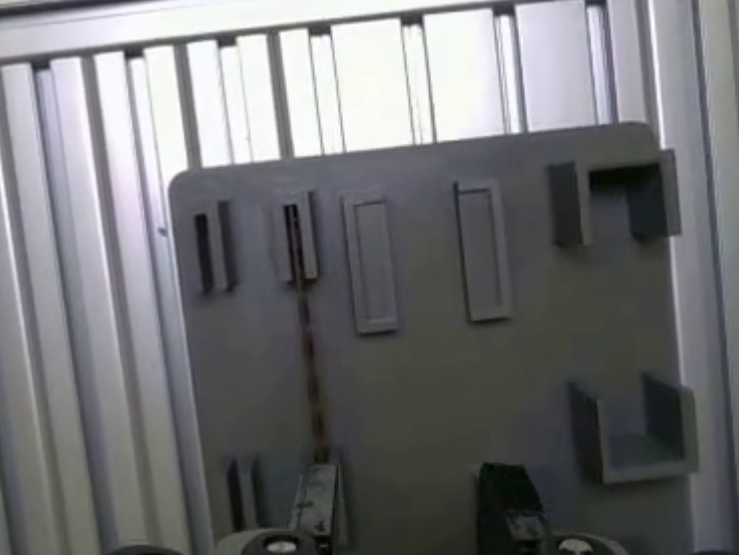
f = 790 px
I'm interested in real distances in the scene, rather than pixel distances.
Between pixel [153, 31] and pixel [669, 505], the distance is 303 mm.
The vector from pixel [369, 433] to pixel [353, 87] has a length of 147 mm.
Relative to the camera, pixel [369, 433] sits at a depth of 339 mm.
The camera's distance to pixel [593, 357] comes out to 341 mm.
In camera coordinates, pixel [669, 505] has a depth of 350 mm.
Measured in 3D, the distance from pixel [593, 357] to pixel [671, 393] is 36 mm.
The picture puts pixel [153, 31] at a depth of 331 mm.
